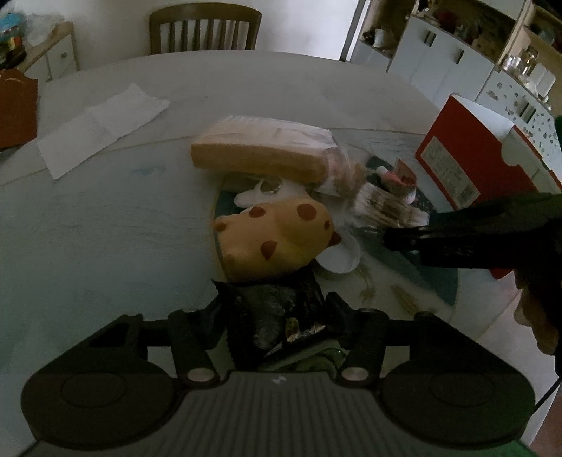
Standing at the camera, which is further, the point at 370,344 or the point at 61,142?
the point at 61,142

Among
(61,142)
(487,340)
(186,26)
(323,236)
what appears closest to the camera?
(323,236)

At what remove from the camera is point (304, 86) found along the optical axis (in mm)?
374

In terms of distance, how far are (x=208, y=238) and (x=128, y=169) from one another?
11.4 centimetres

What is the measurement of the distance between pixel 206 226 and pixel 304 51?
1.278 metres

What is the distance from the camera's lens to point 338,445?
1.45 inches

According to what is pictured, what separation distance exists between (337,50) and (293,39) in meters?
0.268

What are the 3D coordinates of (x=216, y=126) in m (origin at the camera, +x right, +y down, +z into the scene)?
(-0.054, -0.094, 0.211)

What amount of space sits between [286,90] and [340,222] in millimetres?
246

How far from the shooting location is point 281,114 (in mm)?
310

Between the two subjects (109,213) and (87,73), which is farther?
(87,73)

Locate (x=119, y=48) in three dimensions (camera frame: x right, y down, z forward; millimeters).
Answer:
(-667, -779, 739)

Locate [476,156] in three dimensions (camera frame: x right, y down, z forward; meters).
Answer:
(0.229, -0.090, 0.231)

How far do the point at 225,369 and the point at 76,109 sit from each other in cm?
38.1

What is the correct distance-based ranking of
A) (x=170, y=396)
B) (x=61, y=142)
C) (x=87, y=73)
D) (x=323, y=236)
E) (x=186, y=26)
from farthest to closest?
(x=186, y=26), (x=87, y=73), (x=61, y=142), (x=323, y=236), (x=170, y=396)

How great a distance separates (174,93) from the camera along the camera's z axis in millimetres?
302

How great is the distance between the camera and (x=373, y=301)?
0.191 meters

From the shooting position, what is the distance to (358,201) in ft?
0.736

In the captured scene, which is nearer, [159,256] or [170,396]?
[170,396]

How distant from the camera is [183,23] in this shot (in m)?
0.766

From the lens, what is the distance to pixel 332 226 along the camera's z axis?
6.47 inches

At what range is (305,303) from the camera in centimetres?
14.1

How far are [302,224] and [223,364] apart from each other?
0.326 feet
